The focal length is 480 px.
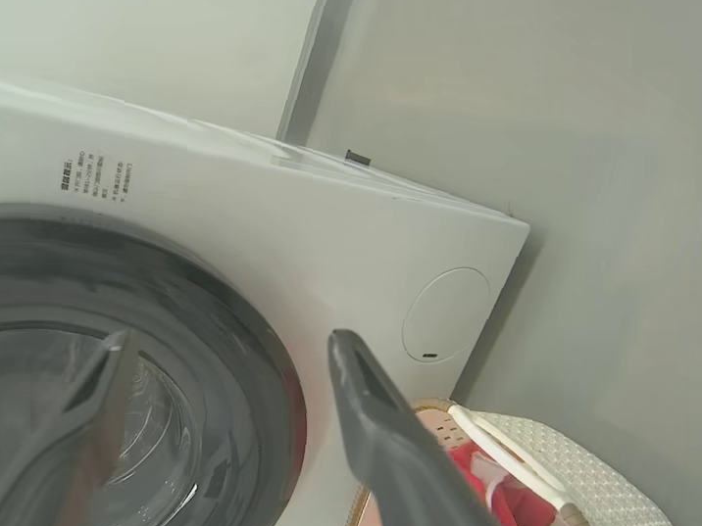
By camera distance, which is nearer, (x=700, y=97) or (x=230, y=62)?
(x=700, y=97)

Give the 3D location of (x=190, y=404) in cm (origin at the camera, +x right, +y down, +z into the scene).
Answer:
(-14.8, 13.0, 42.1)

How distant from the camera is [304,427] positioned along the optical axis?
0.47 m

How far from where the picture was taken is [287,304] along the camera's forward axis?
44.2 centimetres

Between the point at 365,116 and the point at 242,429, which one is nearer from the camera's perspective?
the point at 242,429

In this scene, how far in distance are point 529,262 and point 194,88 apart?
0.65 meters

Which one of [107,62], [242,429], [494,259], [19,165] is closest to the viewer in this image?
[19,165]

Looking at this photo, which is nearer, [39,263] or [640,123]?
[39,263]

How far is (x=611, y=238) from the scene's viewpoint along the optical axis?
1.664 ft

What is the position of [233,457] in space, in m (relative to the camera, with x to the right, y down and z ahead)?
(-0.112, 0.190, 0.442)

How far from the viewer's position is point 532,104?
620mm

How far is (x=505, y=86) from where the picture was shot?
2.159 ft

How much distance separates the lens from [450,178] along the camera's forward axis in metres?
0.71

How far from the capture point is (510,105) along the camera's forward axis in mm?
646

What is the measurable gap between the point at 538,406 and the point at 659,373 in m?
0.12

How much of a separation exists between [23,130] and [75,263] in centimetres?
9.6

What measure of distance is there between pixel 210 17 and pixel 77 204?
65.3 centimetres

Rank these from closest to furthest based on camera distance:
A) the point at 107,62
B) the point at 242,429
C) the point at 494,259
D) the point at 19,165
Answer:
the point at 19,165
the point at 242,429
the point at 494,259
the point at 107,62

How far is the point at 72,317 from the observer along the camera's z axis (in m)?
0.35

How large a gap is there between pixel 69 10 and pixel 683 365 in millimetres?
927

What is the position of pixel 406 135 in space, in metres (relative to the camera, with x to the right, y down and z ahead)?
(0.079, -0.193, 0.809)

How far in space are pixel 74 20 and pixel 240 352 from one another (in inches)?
27.22

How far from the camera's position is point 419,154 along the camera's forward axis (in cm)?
77.5
